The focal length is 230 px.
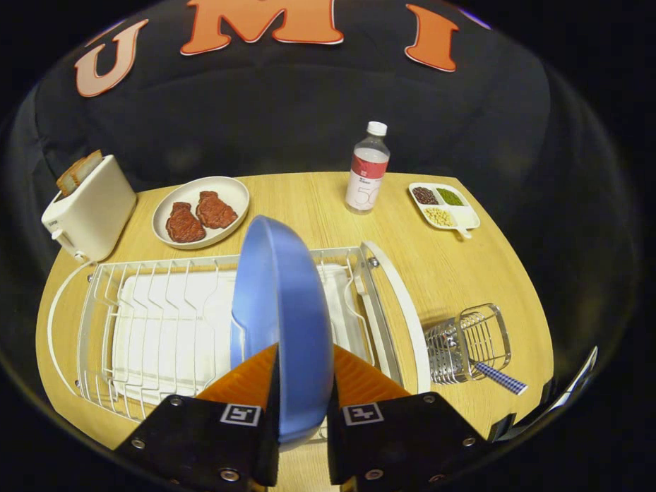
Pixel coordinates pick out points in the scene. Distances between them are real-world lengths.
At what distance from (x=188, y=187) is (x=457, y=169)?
746 mm

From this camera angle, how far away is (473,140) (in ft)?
1.70

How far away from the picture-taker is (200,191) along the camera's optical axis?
41.2 cm

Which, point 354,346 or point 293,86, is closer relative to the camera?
point 354,346

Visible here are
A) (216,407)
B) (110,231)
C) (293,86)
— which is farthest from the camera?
(293,86)

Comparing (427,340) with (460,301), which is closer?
(427,340)

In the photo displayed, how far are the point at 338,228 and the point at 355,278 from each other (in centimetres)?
12.2

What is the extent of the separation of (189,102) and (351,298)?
0.57m

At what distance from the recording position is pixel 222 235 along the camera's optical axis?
336 mm

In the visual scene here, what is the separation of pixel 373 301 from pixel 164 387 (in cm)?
29.0

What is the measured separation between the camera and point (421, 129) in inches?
19.62

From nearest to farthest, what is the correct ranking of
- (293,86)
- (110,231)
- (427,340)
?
(427,340) < (110,231) < (293,86)

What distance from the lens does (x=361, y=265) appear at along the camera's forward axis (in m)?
0.27

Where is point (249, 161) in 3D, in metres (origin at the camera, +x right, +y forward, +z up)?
(-0.194, 0.530, 0.251)

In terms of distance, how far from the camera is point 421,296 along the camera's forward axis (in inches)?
12.55

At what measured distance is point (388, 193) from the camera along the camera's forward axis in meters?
0.48

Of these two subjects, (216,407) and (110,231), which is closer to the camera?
(216,407)

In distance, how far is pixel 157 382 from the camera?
17.7cm

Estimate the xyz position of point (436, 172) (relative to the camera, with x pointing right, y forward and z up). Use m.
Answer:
(0.336, 0.622, 0.256)

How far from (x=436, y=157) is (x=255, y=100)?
1.677ft

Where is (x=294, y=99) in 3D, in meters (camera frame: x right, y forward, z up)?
(-0.061, 0.407, 0.373)

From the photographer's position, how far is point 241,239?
0.36 m

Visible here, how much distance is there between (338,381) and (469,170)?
77.7 centimetres
